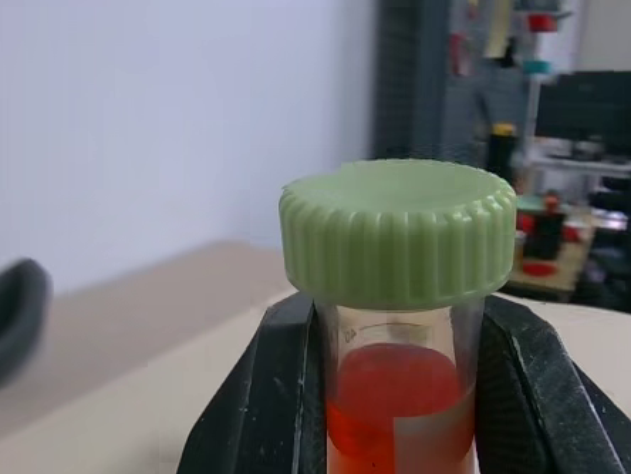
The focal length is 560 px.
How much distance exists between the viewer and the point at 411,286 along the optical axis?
66 millimetres

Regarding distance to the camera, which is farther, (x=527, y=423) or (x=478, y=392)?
(x=478, y=392)

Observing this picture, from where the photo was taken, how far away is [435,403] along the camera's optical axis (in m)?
0.076

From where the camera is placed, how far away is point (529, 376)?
6.8cm

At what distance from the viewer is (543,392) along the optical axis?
65 mm

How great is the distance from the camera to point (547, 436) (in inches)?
2.33

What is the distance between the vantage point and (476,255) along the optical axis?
6.7cm

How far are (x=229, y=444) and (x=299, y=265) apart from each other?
2.4 centimetres

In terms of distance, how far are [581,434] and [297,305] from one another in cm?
4.5

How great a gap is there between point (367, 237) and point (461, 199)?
0.014 m

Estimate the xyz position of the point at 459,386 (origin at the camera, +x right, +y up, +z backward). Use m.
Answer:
(0.020, -0.021, -0.077)

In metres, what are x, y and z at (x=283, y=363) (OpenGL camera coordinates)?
(-0.004, -0.017, -0.074)

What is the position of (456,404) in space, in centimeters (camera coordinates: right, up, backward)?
(2.0, -2.4, -7.8)

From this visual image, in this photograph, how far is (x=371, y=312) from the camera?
7.2 centimetres

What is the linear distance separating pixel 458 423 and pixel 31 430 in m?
0.383

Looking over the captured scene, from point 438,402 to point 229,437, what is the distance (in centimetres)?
3.0

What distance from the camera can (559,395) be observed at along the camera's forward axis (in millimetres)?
64

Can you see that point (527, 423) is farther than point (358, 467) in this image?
No

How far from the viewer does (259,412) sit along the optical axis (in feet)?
0.215
